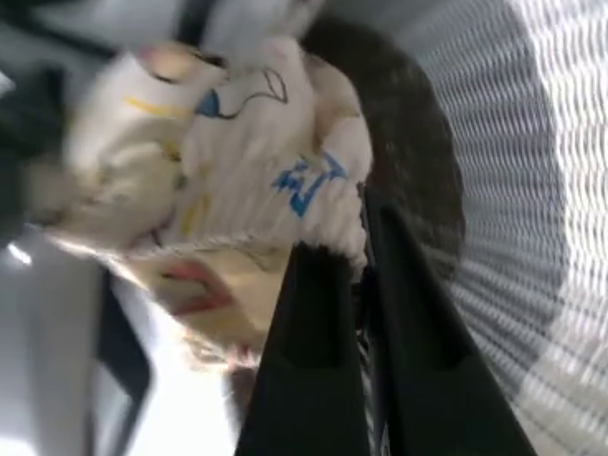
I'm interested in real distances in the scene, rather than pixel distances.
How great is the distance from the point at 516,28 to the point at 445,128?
0.563 ft

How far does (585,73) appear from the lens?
1.258ft

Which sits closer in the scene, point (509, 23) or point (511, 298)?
point (509, 23)

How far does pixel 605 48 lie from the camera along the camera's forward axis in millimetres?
358

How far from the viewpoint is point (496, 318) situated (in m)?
0.54

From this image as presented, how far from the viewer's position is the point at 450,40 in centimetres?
48.5

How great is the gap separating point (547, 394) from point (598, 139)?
0.21m

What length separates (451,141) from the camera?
1.907 ft

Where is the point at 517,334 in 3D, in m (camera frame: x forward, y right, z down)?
(0.505, 0.203, 0.101)

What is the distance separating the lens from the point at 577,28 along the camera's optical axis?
0.37 meters

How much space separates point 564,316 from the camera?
1.520 feet

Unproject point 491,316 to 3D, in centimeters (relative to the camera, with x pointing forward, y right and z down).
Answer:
(54.4, 19.1, 9.0)

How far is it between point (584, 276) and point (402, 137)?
0.921 feet

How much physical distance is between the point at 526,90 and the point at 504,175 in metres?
0.10

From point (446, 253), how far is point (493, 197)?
0.364ft

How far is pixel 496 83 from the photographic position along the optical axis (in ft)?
1.55

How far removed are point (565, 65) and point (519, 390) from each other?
280mm

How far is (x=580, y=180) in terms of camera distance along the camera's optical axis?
16.72 inches

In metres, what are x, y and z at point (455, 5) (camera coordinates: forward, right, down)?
(0.444, 0.128, -0.188)
